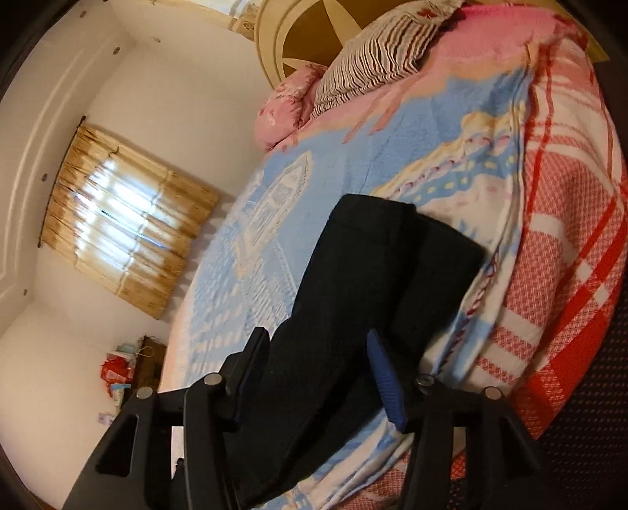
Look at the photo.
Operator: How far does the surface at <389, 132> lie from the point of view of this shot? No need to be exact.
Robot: around 22 cm
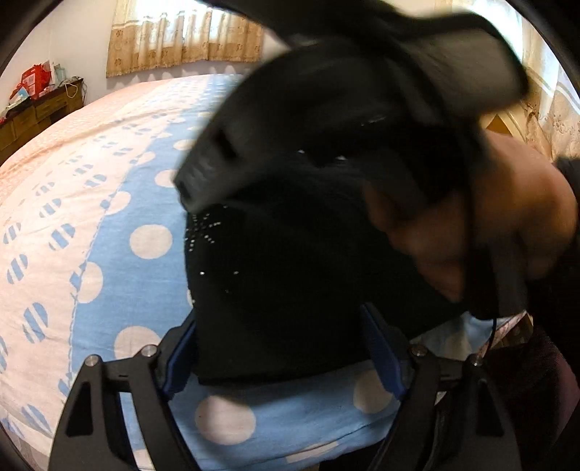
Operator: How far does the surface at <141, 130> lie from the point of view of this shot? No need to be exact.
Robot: around 25 cm
